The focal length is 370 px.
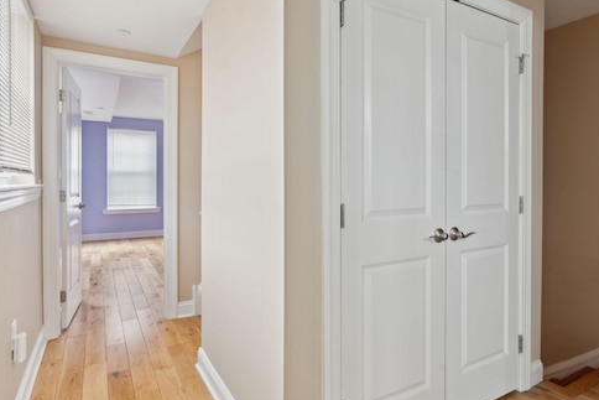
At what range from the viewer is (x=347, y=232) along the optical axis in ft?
4.94

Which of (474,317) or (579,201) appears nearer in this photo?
(474,317)

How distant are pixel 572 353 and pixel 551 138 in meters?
1.83

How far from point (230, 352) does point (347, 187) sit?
1.08 meters

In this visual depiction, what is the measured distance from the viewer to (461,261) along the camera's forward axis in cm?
185

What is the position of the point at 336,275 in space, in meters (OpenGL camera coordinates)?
(0.15, -0.30, -1.49)

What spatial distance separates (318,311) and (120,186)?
730 centimetres

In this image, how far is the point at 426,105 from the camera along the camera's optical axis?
169cm

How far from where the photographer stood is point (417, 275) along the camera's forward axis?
5.59 ft

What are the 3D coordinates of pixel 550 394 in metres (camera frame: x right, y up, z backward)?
(1.42, -1.10, -2.07)

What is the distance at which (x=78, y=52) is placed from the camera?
298cm

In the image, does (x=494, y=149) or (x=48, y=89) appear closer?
(x=494, y=149)

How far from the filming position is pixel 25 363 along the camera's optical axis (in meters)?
2.19

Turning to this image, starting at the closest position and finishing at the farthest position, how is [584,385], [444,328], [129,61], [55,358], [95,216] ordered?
1. [444,328]
2. [584,385]
3. [55,358]
4. [129,61]
5. [95,216]

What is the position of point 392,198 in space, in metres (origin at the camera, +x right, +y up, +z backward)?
(0.41, 0.01, -1.62)

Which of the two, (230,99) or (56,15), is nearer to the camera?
(230,99)

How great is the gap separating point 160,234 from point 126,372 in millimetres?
5992

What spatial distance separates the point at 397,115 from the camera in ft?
5.29

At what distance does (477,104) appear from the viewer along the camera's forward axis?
1.88m

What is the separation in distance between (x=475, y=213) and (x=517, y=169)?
443 mm

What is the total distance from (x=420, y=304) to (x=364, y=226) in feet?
1.65

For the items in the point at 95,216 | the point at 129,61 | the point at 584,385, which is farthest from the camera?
the point at 95,216

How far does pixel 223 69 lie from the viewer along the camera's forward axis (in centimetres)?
201
